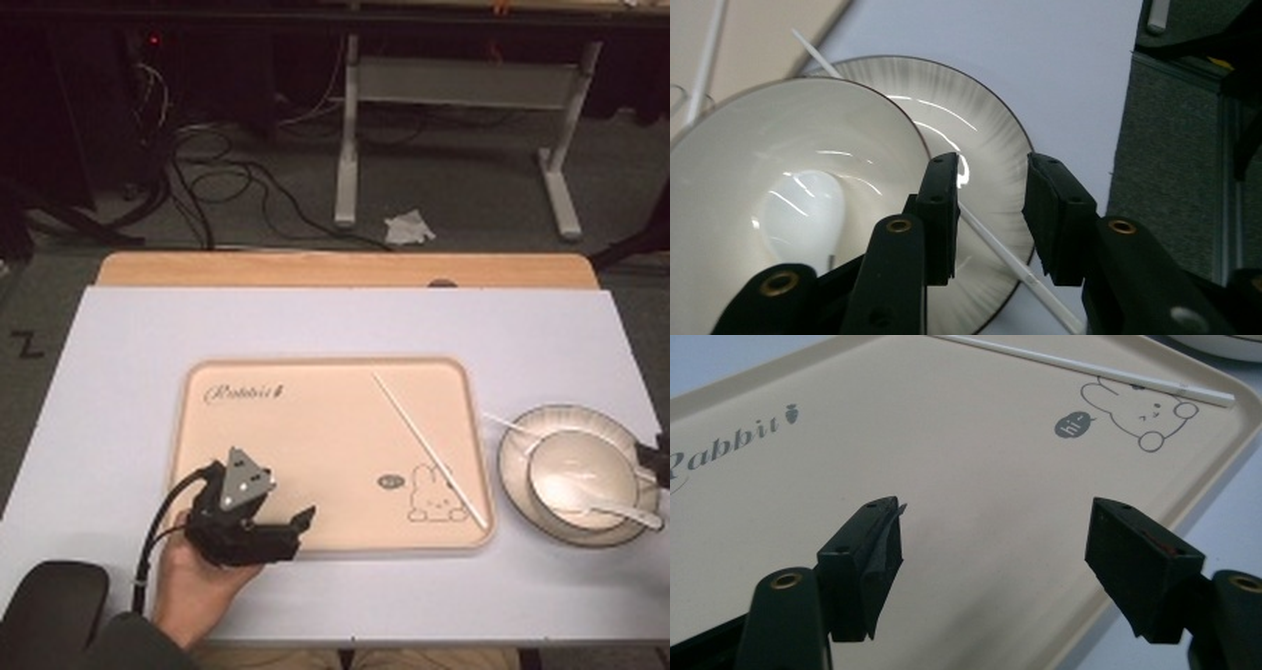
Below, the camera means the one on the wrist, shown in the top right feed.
In this picture, how far from the camera is the white spoon seen at (803, 209)? Give it in m.
Answer: 0.174
Which one is more in the foreground, point (1071, 42) or point (1217, 250)?
Answer: point (1071, 42)
Which of the two, point (1136, 249) or point (1072, 46), is further from the camera?
Answer: point (1072, 46)
In this picture, how far from the camera is point (1023, 249)? Give it in m.
Answer: 0.158
For this photo, is point (1185, 49) or point (840, 223) closer to the camera?
Answer: point (840, 223)
